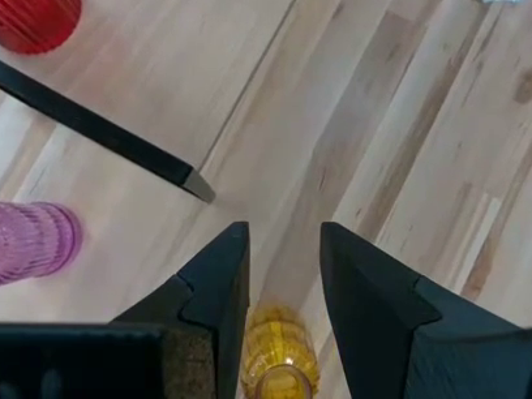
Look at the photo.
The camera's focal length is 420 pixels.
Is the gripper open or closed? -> The gripper is open.
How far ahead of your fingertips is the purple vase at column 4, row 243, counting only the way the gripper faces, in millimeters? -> Looks like 155 millimetres.
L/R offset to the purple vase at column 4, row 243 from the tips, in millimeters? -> Close to 180 millimetres left.
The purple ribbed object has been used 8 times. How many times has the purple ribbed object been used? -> The purple ribbed object has been used 8 times.
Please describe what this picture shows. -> The picture shows a wooden surface viewed from above with red, purple and yellow translucent ribbed objects, a long black bar, and the dark fingers of a gripper at the lower edge.
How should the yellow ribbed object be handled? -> It should be grasped gently around its sides and kept steady, as it may be breakable.
